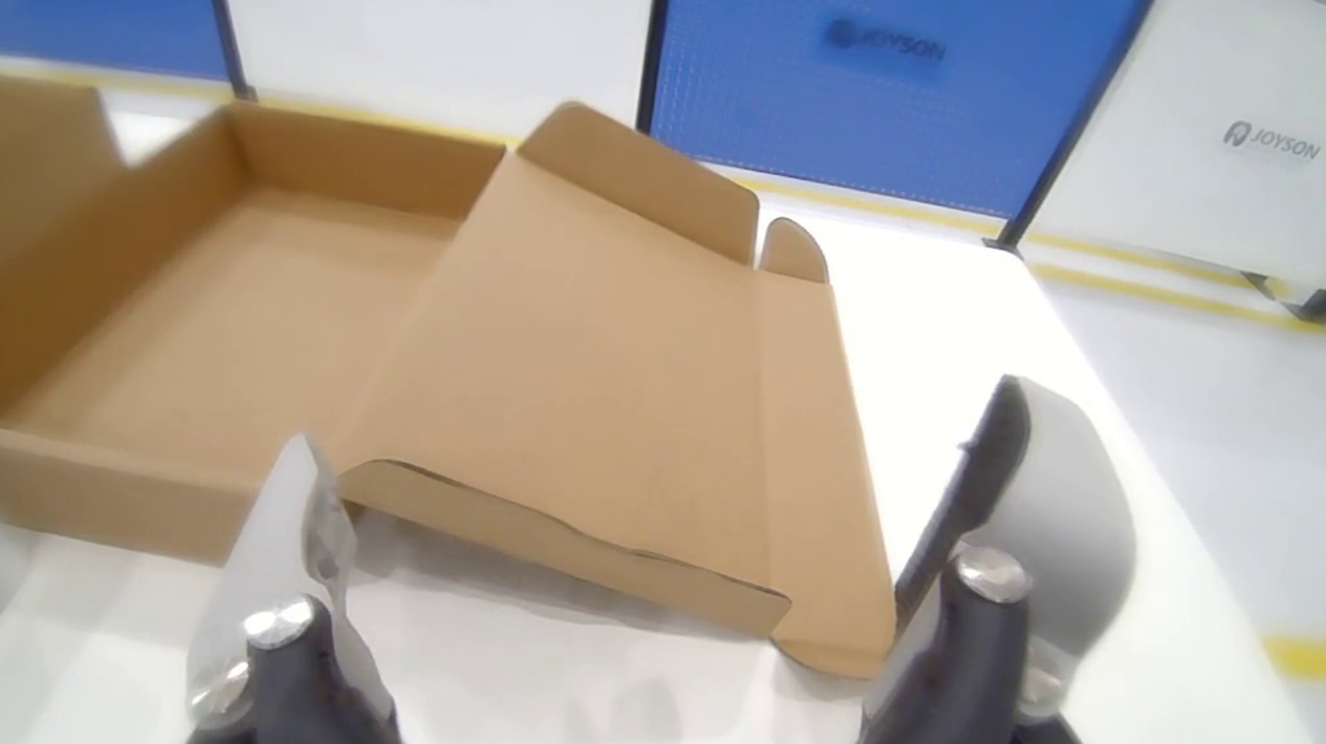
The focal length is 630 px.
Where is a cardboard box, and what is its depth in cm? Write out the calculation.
Location: (544, 354)
Edges: (4, 264), (855, 414)
Apparent size = sqrt((855 - 4)^2 + (414 - 264)^2) = 864 px
Physical size: about 48.5 cm
Distance = focal length * physical size / apparent size = 630 * 48.5 / 864 = 35.4 cm
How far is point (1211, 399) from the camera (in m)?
2.038
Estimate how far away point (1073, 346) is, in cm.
50.8
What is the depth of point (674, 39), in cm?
202.9
